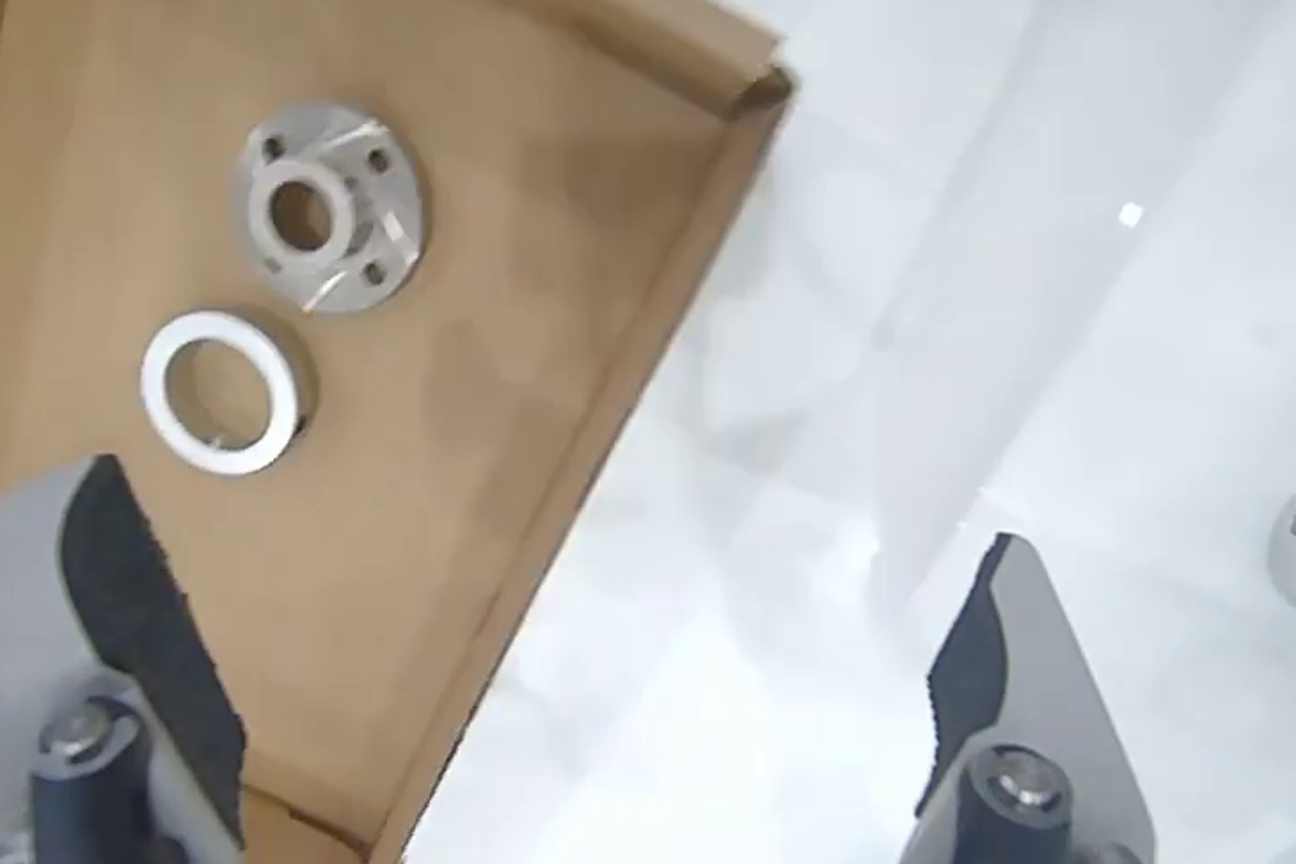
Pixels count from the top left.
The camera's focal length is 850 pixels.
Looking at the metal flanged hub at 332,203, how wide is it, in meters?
From the image, the width of the metal flanged hub at 332,203 is estimated at 0.047 m.
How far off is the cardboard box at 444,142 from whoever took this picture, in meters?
Looking through the camera, the cardboard box at 444,142 is about 0.225 m away.
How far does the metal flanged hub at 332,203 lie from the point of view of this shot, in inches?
The camera sees the metal flanged hub at 332,203 at a depth of 8.5 in.
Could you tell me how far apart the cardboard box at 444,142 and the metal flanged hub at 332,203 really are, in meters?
The distance of the cardboard box at 444,142 from the metal flanged hub at 332,203 is about 0.035 m.
